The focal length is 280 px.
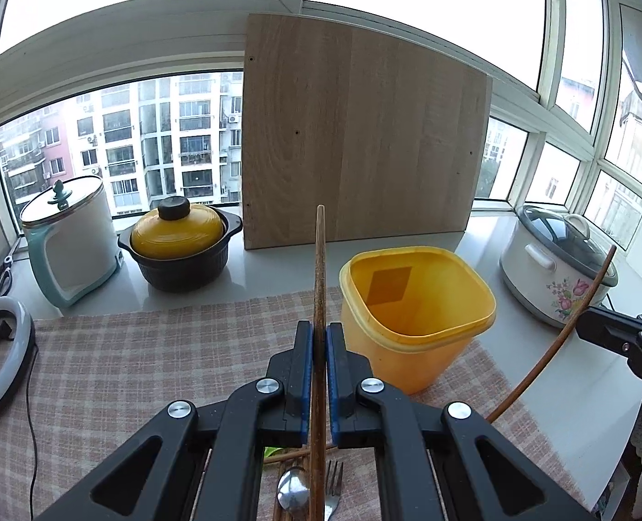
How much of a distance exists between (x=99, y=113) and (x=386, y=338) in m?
0.605

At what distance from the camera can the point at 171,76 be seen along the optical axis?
0.375 m

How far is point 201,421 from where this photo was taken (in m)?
0.067

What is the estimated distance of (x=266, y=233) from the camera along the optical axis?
49.5 centimetres

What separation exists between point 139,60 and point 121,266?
35.8cm

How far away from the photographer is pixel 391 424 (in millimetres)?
63

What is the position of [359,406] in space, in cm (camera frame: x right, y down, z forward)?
(1.2, 4.4, 7.6)

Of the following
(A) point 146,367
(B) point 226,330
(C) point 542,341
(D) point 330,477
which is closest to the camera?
(D) point 330,477

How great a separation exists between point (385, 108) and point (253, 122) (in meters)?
0.237

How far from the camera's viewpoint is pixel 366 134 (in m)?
0.463

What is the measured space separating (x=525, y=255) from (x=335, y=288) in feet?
1.155

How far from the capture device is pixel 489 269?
0.540 meters

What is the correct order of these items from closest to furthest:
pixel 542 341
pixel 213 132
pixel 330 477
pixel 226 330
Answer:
1. pixel 330 477
2. pixel 226 330
3. pixel 542 341
4. pixel 213 132

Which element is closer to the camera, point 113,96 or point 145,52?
point 145,52

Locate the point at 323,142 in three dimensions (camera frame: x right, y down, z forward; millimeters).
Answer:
(5, -199, 447)

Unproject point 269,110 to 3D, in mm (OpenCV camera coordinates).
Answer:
(-80, -234, 391)

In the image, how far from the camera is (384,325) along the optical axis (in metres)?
0.345

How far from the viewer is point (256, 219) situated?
1.563ft

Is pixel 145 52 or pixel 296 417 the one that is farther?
pixel 145 52

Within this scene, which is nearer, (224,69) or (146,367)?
(146,367)

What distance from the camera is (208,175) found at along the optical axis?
53.7cm

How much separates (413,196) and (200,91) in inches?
18.84

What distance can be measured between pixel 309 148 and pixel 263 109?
10.2 centimetres
